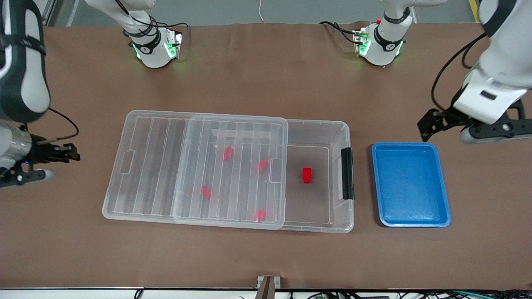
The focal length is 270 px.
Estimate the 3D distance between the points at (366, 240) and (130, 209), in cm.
82.8
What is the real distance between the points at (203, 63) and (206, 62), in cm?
1.9
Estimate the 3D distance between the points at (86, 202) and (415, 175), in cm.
130.6
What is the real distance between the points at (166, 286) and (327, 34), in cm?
130.3
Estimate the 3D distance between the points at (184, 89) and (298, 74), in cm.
53.4
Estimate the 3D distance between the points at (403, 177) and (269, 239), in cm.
58.6
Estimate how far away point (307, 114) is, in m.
1.20
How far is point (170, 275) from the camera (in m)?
0.98
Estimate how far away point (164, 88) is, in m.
1.27
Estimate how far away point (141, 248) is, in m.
1.02
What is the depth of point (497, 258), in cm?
97.6
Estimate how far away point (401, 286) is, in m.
0.96
